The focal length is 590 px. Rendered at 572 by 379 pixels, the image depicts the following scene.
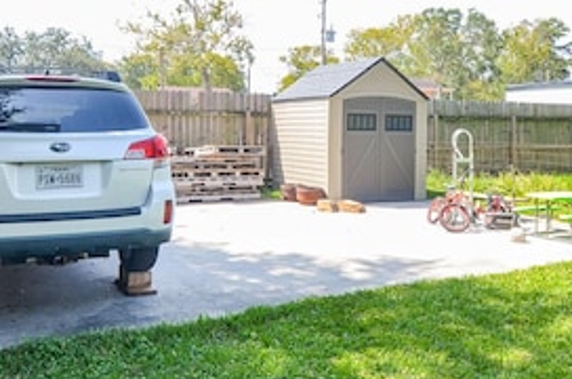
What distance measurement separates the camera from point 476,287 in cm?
518

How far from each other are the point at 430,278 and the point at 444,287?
442mm

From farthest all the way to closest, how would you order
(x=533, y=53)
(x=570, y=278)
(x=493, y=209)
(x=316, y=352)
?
(x=533, y=53) > (x=493, y=209) > (x=570, y=278) > (x=316, y=352)

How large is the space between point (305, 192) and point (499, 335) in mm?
7245

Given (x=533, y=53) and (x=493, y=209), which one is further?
(x=533, y=53)

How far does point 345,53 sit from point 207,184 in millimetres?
27525

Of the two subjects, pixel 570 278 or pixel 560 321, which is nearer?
pixel 560 321

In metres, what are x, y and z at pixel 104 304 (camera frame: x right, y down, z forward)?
(-1.44, 0.87, 4.63)

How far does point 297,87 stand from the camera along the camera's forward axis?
40.1ft

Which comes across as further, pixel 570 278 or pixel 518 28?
pixel 518 28

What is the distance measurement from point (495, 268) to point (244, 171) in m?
6.43

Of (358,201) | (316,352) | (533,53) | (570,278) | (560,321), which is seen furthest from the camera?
(533,53)

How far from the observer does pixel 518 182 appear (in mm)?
11206

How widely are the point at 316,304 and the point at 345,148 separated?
6.67 metres

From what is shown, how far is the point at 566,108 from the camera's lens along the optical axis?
55.8 ft

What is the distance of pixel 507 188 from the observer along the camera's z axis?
1128 centimetres

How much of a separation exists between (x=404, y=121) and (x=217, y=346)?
8.70 m

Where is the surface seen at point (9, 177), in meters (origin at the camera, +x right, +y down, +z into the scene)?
(-1.76, -0.08, 3.59)

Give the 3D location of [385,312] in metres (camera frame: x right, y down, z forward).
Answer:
(0.68, 0.84, 4.44)

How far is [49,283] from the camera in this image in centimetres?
523

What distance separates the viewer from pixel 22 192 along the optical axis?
143 inches

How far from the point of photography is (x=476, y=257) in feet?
21.8

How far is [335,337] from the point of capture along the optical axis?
3.91 m
